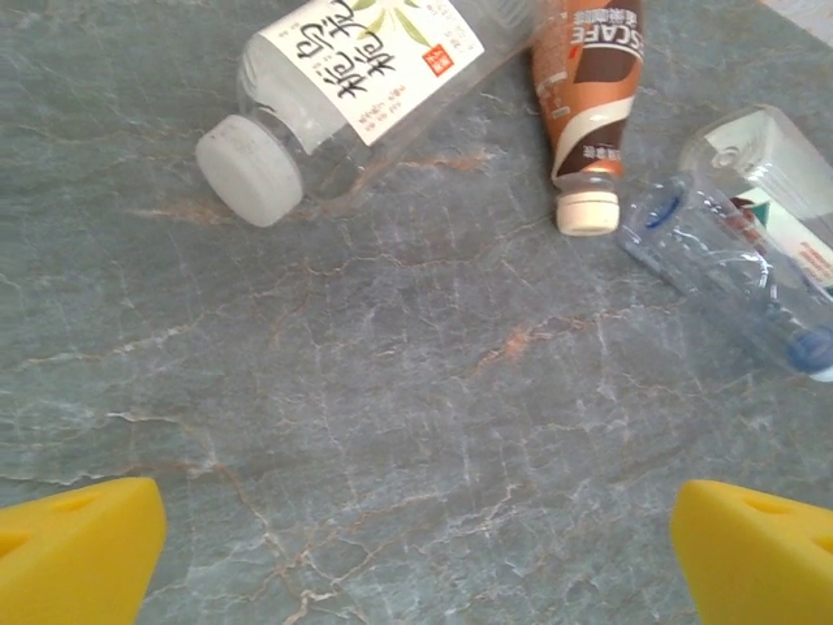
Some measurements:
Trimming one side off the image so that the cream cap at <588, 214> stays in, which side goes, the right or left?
left
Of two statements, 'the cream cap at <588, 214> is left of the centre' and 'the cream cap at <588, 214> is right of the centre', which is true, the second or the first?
the second
